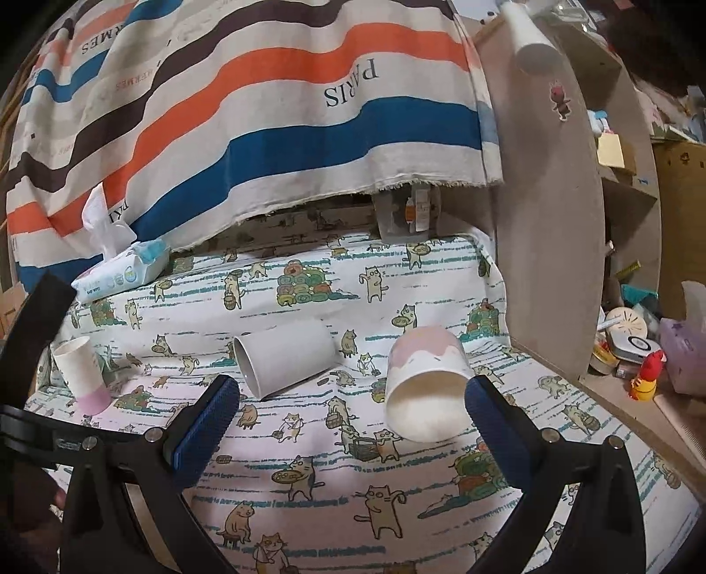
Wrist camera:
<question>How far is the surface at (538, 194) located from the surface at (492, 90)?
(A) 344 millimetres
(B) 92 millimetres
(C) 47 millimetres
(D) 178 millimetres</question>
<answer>(D)</answer>
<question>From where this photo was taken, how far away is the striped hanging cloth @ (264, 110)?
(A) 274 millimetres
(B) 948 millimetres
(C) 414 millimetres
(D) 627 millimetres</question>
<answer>(A)</answer>
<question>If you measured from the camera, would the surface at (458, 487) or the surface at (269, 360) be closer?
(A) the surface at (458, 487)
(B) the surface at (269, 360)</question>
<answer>(A)</answer>
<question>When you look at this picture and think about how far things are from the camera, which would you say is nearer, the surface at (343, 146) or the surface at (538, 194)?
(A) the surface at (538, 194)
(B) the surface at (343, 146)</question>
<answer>(A)</answer>
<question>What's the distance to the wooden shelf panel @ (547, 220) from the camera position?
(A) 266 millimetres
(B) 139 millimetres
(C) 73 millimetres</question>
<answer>(A)</answer>
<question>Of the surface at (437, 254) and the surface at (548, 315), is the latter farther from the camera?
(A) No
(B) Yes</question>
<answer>(A)</answer>
